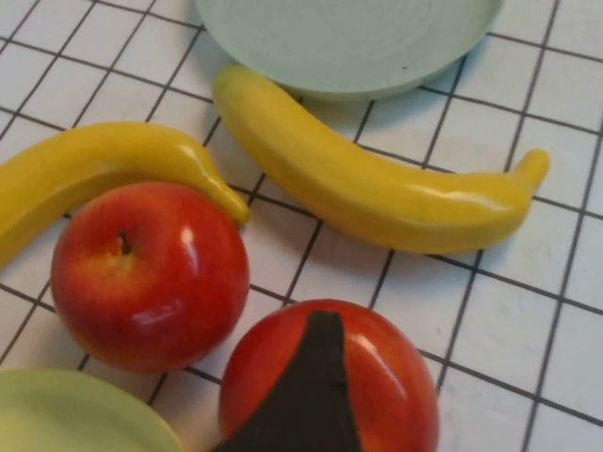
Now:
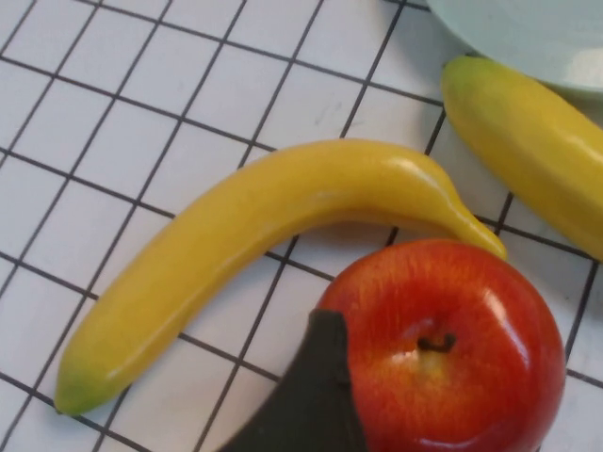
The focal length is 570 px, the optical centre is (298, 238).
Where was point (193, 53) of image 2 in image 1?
[32, 63]
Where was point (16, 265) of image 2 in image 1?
out of view
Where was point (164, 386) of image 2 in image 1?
out of view
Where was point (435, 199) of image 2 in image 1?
[189, 166]
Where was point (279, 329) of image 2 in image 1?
hidden
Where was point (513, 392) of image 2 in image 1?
[175, 275]
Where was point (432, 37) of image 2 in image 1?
[220, 54]
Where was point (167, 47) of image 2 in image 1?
[13, 59]
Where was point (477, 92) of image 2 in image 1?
[229, 89]
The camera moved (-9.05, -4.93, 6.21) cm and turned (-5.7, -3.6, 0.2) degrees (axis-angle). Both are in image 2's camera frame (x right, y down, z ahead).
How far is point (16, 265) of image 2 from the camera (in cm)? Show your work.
Match in image 1: out of view, so can't triangulate
Depth ≈ 27.8 cm
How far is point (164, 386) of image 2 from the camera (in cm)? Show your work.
Match in image 1: out of view, so can't triangulate
Depth ≈ 24.5 cm
